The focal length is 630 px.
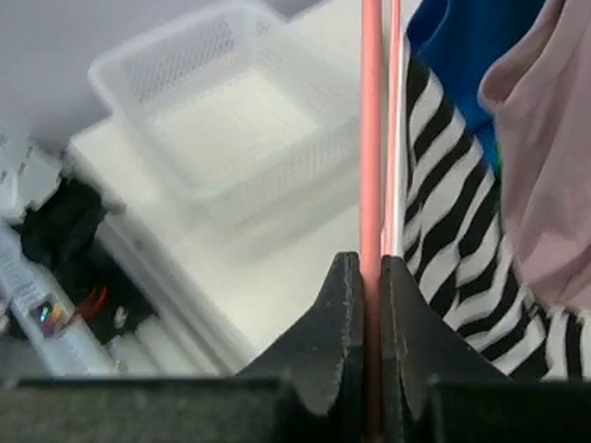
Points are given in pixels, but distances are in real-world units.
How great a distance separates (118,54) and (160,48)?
0.058 meters

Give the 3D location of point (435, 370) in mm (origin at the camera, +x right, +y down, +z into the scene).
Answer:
(18, 19, 80)

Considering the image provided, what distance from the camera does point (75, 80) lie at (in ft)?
3.167

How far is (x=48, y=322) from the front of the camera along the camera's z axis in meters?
0.743

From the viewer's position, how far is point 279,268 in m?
0.733

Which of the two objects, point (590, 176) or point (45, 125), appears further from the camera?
point (45, 125)

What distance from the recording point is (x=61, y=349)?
717 millimetres

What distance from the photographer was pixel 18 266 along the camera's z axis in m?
0.804

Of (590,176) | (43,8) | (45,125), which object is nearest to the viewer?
(590,176)

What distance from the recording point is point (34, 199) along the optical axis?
64.7cm

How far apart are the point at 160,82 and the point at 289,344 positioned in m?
0.900

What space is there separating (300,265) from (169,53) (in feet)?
1.321

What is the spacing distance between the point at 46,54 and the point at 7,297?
1.153 feet

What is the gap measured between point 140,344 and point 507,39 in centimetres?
51.0

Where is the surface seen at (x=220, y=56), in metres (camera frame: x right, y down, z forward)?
(-0.113, -0.254, 0.969)

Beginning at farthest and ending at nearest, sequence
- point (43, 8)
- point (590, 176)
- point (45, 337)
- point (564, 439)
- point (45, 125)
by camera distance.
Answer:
point (45, 125), point (43, 8), point (45, 337), point (590, 176), point (564, 439)

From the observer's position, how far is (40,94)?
37.25 inches

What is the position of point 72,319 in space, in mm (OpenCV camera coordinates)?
(-243, 107, 735)

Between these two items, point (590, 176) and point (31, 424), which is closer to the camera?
point (31, 424)

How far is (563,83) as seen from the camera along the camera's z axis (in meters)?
0.481

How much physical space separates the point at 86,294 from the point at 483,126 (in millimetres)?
490

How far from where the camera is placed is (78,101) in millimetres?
986

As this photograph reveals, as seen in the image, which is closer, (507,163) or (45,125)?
(507,163)
